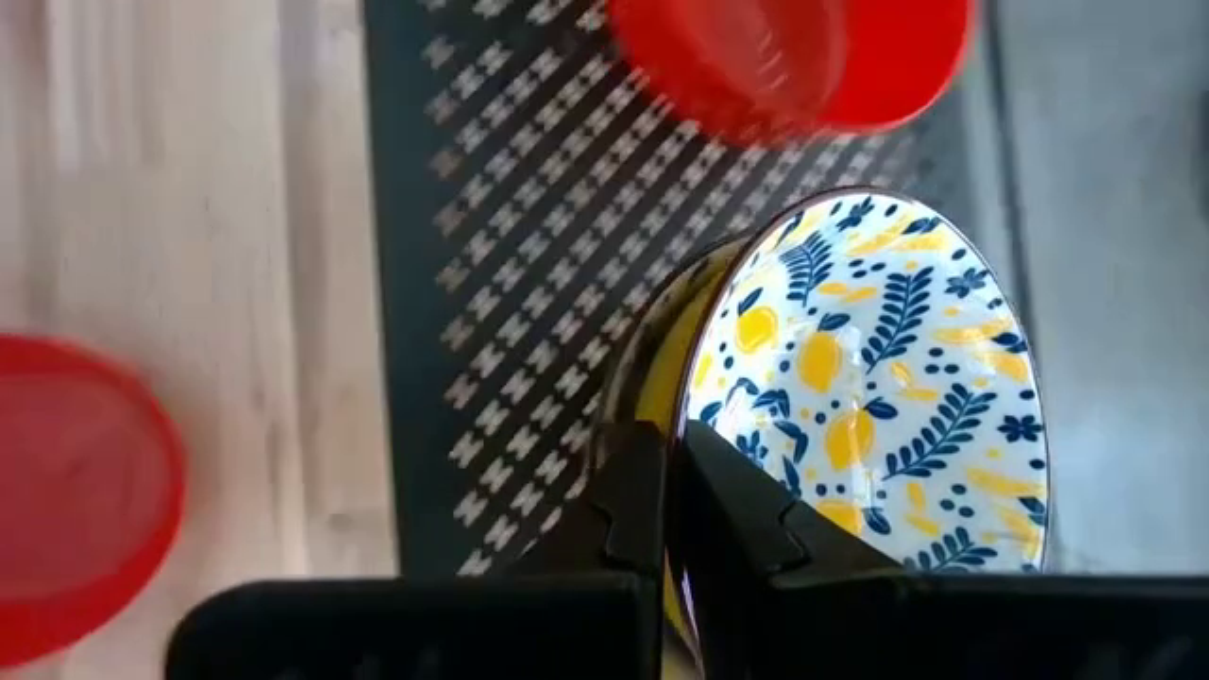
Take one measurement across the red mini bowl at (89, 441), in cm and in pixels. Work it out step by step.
Actual size ≈ 10.7 cm
Edge pixels: (92, 354), (92, 629)
Size in the image = 629 - 354 = 275 px
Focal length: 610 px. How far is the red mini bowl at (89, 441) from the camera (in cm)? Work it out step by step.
Depth = focal length * actual size / size in the image = 610 * 10.7 / 275 = 23.7 cm
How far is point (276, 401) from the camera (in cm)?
28.6
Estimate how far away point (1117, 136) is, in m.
2.02
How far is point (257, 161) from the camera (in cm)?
29.0
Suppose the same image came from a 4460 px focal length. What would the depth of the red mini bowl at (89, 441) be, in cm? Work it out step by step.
Depth = focal length * actual size / size in the image = 4460 * 10.7 / 275 = 173.5 cm
